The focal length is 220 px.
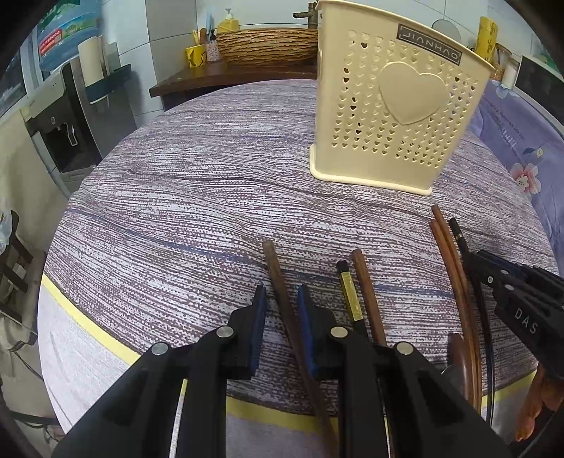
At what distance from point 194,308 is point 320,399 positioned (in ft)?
0.304

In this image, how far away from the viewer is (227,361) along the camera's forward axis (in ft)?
0.217

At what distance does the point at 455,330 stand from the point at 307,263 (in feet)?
0.409

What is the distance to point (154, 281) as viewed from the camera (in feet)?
0.428

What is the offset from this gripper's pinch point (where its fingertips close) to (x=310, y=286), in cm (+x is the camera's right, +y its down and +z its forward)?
(1.8, -0.4, 0.2)

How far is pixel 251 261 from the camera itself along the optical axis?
5.57 inches

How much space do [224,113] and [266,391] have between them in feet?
1.105

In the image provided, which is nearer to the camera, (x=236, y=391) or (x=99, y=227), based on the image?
(x=236, y=391)

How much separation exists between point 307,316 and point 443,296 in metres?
0.115

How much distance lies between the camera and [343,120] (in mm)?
141

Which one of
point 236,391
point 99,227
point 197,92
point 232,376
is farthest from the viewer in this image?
point 197,92

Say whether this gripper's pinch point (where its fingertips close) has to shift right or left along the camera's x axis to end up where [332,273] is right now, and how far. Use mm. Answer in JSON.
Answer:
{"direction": "right", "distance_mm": 33}

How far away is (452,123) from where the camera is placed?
11.6 centimetres

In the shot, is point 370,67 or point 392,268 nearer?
point 370,67

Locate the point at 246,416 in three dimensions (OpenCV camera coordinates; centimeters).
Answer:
(-1.9, 9.9, 8.6)

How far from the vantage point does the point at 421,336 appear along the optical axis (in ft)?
0.358

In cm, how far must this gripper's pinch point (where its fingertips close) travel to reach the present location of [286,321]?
1.9

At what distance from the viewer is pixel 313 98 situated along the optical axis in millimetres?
322

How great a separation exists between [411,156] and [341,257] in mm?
112

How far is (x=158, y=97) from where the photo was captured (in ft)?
1.946

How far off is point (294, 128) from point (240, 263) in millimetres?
192

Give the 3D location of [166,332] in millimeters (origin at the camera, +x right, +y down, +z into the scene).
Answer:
(-73, 60, 112)

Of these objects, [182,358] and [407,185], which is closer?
[182,358]

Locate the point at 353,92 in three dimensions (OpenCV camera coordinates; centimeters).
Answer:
(4.9, -10.0, 11.9)

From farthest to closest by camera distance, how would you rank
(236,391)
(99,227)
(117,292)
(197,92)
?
1. (197,92)
2. (99,227)
3. (117,292)
4. (236,391)

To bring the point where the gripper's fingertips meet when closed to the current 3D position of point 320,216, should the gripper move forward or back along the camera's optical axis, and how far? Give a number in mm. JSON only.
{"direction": "forward", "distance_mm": 32}

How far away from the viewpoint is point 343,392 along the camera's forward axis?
0.051m
